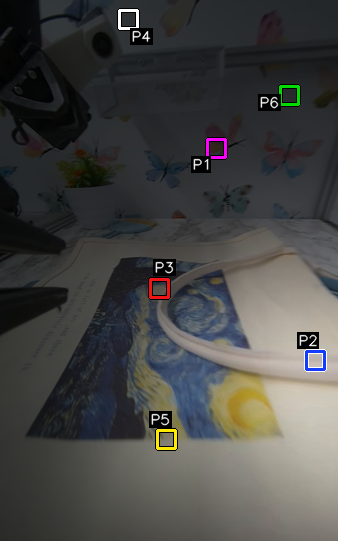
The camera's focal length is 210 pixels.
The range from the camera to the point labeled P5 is 4.8 in.
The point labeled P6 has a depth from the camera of 20.7 in.
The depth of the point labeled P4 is 20.0 in.
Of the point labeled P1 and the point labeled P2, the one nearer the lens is the point labeled P2.
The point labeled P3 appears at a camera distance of 9.7 in.
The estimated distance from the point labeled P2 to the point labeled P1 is 25.3 in.
